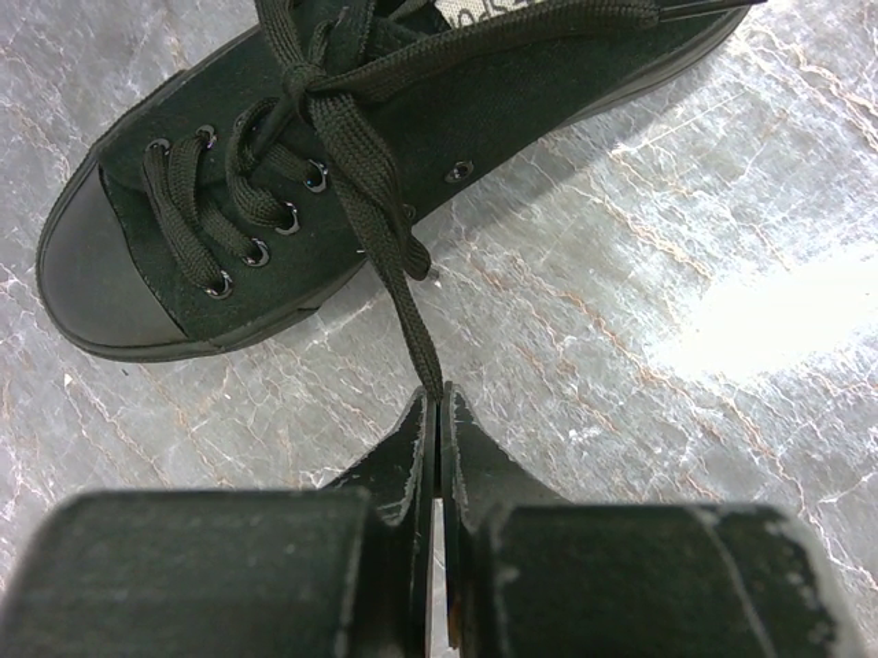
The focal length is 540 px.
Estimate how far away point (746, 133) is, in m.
0.160
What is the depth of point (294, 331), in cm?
20.8
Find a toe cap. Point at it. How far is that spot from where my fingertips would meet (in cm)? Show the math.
Where the fingertips would meet: pixel (440, 398), depth ~ 14.9 cm
Toe cap: pixel (99, 300), depth ~ 17.2 cm
Forward = object depth - fingertip depth = 17.2 - 14.9 = 2.3 cm
Right of the fingertips ~ -11.0 cm
Down from the fingertips ~ -2.8 cm
Total distance = sqrt(forward**2 + right**2 + down**2) = sqrt(2.3**2 + (-11.0)**2 + (-2.8)**2) = 11.6 cm
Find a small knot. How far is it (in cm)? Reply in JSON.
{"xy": [303, 74], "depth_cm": 11.3}
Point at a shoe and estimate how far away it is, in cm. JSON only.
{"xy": [284, 163], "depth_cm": 14.4}
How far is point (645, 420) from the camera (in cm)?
17.9
